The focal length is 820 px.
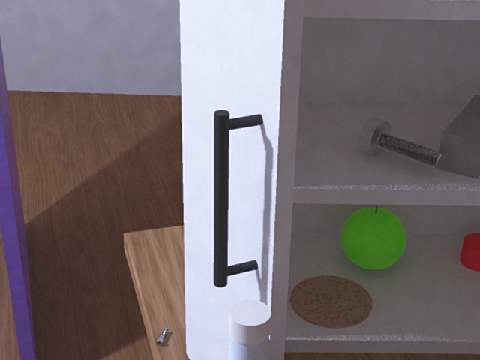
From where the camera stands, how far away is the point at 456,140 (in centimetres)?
81.2

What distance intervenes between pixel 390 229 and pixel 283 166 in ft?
1.408

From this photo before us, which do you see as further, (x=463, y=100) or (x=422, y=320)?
(x=463, y=100)

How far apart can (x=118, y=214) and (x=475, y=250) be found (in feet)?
6.187

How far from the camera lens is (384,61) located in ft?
3.154

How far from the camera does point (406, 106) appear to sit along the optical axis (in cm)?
97.6

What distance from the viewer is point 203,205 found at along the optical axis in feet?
2.418

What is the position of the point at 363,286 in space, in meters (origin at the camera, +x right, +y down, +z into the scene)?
(0.147, 0.127, 0.974)

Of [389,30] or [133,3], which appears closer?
[389,30]

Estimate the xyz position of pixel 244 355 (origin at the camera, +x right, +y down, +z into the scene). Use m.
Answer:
(0.003, 0.125, 0.584)

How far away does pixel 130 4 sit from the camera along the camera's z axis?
345.3 centimetres

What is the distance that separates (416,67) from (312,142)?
18.0 cm

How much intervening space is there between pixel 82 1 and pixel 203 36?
9.643ft

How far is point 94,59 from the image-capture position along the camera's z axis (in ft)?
11.739

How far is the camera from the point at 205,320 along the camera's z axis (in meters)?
0.797

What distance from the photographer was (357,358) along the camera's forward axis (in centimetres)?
88.6

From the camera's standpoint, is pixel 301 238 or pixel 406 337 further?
pixel 301 238
